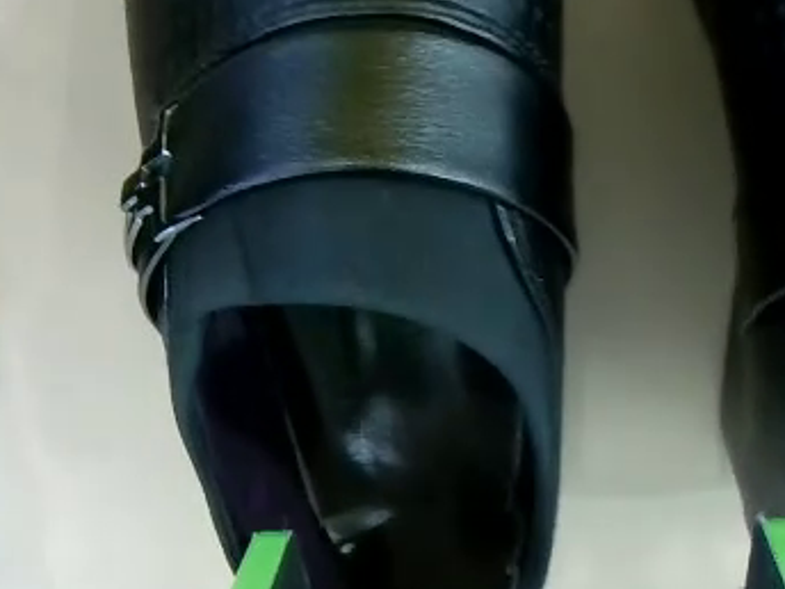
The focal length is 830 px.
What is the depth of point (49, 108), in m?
0.185
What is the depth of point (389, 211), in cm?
11.1
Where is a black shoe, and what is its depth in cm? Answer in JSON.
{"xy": [350, 190], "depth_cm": 11.1}
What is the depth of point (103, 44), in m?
0.179
